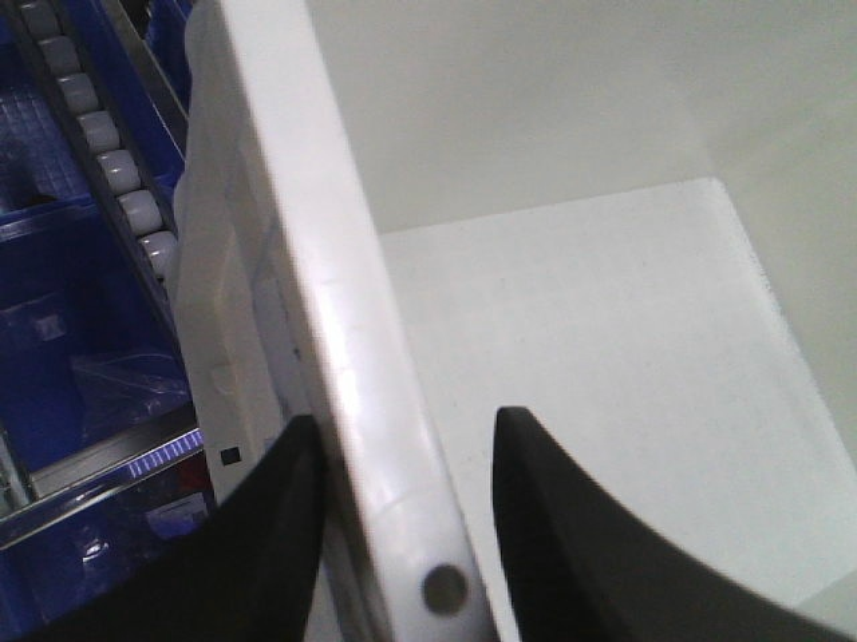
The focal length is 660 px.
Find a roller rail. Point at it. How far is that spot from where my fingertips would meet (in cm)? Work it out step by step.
Where the fingertips would meet: pixel (413, 456), depth ≈ 12.0 cm
Roller rail: pixel (113, 162), depth ≈ 48.8 cm
Ahead = object depth − fingertip depth = 48.8 − 12.0 = 36.8 cm
Right of the fingertips ≈ -21.9 cm
Down from the fingertips ≈ -12.5 cm
Total distance = √(ahead² + right² + down²) = √(36.8² + (-21.9)² + (-12.5)²) = 44.6 cm
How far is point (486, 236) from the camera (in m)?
0.371
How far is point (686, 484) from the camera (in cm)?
36.2
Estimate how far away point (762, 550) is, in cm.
36.6
